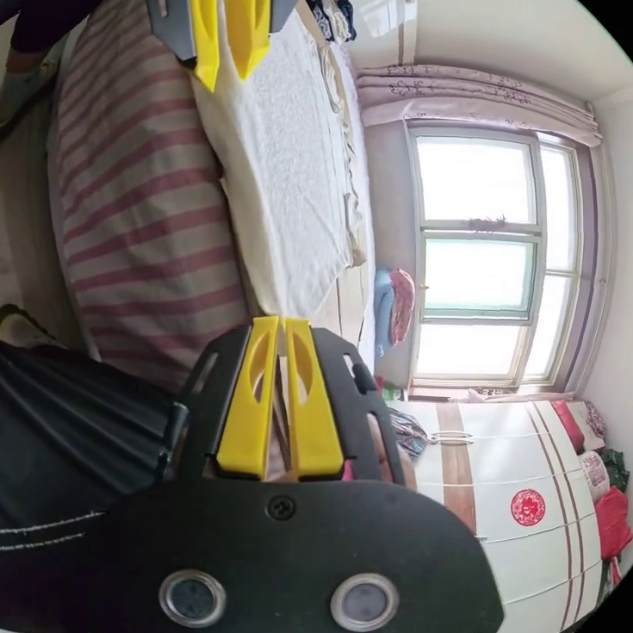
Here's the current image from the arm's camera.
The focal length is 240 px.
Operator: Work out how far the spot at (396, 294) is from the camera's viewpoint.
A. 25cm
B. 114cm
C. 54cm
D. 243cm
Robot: D
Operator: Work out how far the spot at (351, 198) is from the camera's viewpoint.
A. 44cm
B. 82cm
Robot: B
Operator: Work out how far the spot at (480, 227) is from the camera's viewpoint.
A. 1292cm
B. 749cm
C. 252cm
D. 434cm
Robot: C
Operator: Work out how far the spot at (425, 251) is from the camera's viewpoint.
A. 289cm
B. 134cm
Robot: A
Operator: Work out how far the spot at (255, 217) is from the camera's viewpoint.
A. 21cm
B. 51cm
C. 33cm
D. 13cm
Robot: A
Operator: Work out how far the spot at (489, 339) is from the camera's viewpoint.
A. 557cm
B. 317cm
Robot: B
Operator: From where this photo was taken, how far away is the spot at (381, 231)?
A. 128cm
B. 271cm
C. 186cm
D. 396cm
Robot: B
